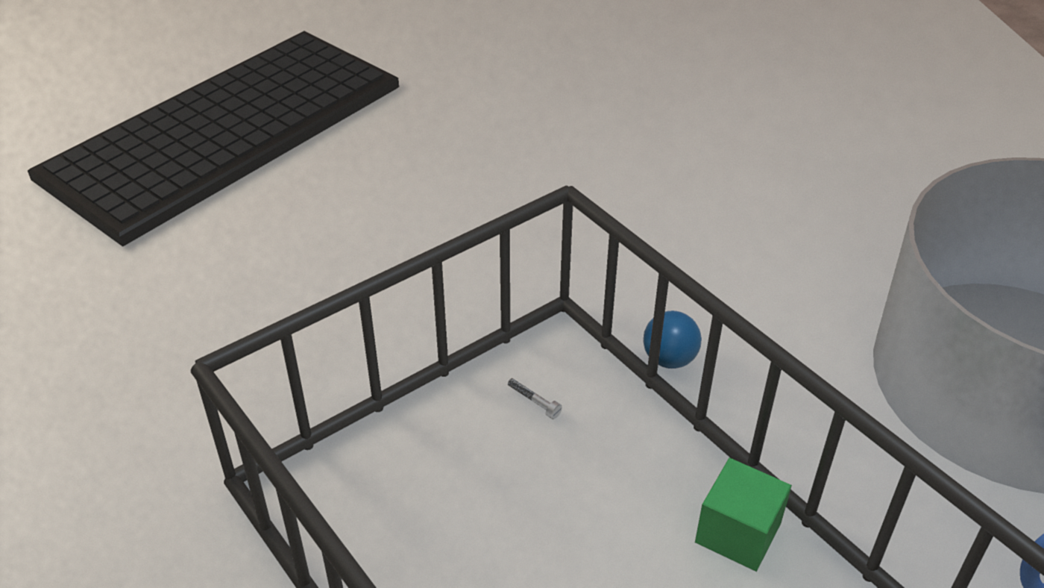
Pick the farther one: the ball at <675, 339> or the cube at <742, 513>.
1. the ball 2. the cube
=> 1.
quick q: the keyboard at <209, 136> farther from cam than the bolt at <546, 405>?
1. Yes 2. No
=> 1.
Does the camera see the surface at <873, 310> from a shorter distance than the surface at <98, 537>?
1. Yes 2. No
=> 2.
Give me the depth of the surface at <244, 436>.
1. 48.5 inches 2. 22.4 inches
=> 2.
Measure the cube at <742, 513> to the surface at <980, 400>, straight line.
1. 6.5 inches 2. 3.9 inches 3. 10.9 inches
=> 1.
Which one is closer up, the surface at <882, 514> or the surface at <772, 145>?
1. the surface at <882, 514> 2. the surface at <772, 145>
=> 1.
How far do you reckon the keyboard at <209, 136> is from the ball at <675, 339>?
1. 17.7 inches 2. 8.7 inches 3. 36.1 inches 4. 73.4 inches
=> 1.
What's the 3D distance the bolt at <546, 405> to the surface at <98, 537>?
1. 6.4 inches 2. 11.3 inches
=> 2.
